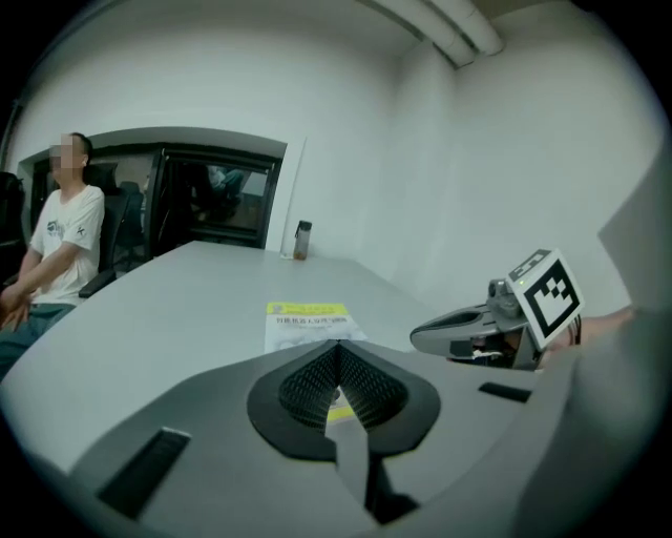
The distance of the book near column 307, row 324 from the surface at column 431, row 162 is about 896 mm.
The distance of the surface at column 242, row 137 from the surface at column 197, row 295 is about 884 mm.
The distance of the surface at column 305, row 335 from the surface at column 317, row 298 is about 175 mm.
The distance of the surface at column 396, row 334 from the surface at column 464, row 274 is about 410 mm.
